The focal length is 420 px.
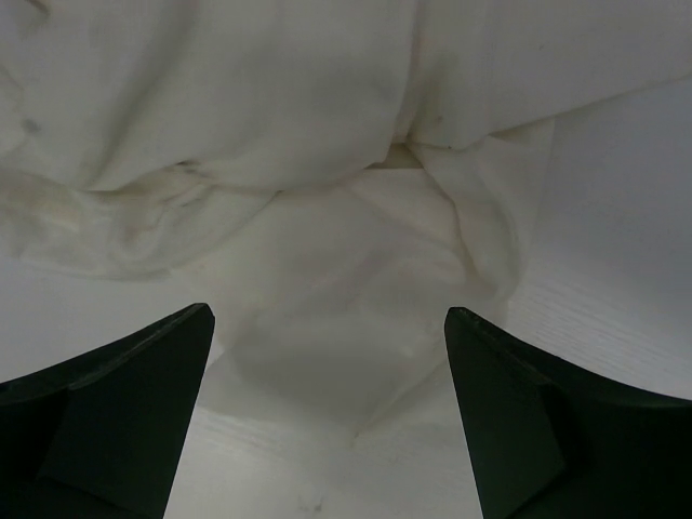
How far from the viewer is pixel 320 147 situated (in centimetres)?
19.7

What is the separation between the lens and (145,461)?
10.0 cm

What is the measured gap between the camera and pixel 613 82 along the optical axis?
189mm

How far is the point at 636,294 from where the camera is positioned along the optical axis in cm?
19.8

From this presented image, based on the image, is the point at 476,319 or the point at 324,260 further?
the point at 324,260

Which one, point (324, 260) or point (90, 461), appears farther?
point (324, 260)

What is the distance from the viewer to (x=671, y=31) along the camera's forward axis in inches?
7.30

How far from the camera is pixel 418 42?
0.625ft

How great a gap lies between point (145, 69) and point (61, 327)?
0.134 metres

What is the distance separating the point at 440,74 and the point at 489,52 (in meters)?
0.024

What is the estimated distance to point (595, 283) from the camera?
7.80 inches

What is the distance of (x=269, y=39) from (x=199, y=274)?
0.115 metres

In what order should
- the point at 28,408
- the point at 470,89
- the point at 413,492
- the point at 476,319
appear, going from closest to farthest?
the point at 28,408 → the point at 476,319 → the point at 470,89 → the point at 413,492

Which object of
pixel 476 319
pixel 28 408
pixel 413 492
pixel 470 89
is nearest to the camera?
pixel 28 408

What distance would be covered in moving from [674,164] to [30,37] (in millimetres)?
306

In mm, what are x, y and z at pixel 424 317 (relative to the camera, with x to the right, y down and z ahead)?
(40, 25, 203)

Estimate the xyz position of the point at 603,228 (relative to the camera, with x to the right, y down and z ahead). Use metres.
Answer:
(0.122, -0.017, 0.195)

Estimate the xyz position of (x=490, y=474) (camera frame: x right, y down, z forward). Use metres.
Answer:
(0.036, 0.051, 0.102)

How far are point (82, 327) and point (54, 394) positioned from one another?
165mm

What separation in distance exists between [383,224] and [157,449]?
0.132 metres

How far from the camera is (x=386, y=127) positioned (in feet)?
0.641

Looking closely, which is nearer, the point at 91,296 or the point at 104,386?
the point at 104,386

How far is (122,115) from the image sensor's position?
0.656 feet
